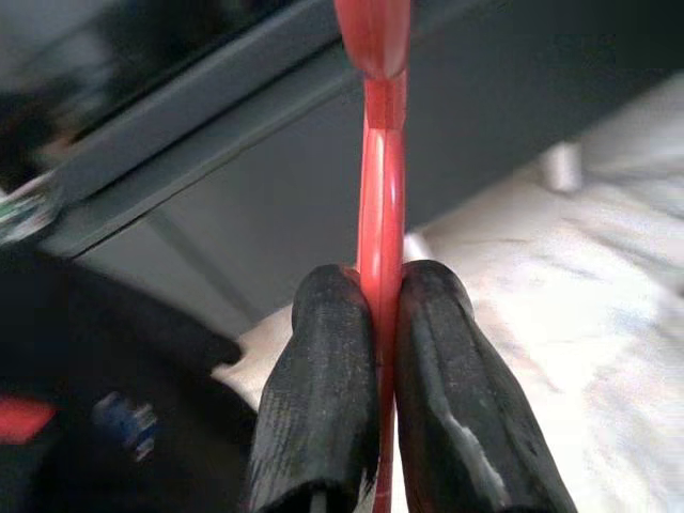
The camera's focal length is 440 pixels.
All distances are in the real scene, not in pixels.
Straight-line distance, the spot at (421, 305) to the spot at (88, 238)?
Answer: Roughly 778 mm.
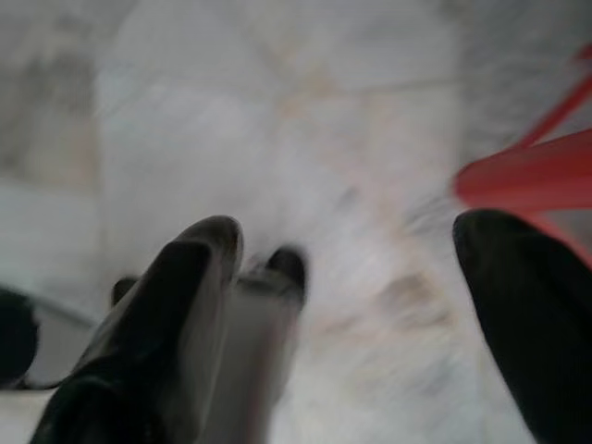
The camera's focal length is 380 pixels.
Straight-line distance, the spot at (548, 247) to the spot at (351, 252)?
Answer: Roughly 539 mm.
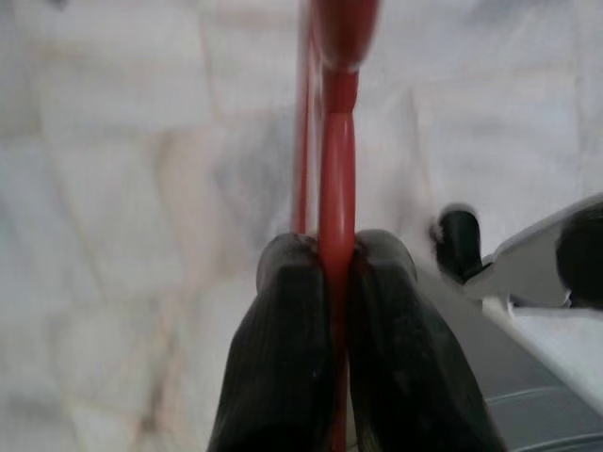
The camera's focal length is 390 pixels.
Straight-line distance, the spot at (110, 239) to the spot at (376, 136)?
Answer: Roughly 470 mm.
